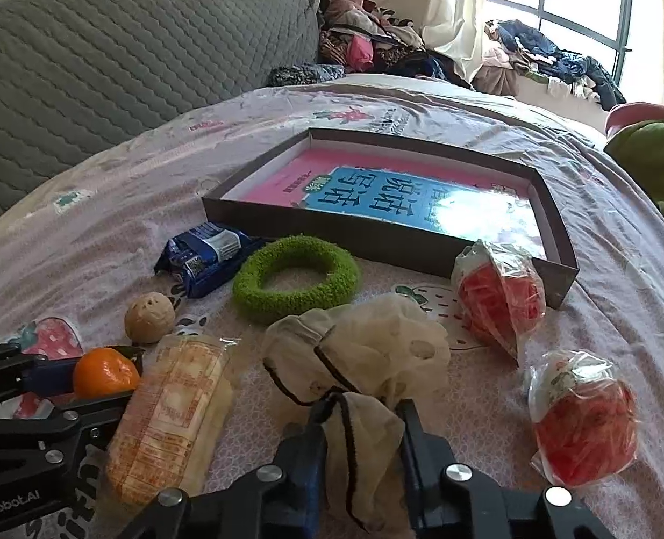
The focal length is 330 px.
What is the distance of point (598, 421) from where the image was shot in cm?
8.2

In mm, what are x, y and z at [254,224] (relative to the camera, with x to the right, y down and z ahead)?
(-62, -37, 258)

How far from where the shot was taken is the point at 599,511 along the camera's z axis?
0.263 ft

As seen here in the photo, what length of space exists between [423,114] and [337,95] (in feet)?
0.881

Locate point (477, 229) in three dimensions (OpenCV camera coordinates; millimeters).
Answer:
(127, -39, 272)

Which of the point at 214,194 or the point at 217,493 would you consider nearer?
the point at 217,493

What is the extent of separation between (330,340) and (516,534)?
3.39 inches

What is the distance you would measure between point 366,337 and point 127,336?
16.2cm

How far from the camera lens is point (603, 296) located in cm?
20.1

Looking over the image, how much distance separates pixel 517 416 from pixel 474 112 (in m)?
0.786

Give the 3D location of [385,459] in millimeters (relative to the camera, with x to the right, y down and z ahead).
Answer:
(15, 55, 84)

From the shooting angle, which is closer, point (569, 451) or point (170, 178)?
point (569, 451)

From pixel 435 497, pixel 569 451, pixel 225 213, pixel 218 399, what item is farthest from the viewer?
pixel 225 213

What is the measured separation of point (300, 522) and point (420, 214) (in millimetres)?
271

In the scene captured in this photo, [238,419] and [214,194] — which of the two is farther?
[214,194]

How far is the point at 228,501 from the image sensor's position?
5.9 cm

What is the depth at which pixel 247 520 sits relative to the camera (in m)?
0.053

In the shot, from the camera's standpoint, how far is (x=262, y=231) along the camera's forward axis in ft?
0.850

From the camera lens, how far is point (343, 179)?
0.352 metres

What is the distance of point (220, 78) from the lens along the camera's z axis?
0.954 meters

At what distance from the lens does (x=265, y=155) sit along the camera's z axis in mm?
350

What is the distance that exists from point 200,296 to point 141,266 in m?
0.079

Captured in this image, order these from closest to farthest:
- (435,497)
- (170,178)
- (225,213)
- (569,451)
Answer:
(435,497) → (569,451) → (225,213) → (170,178)
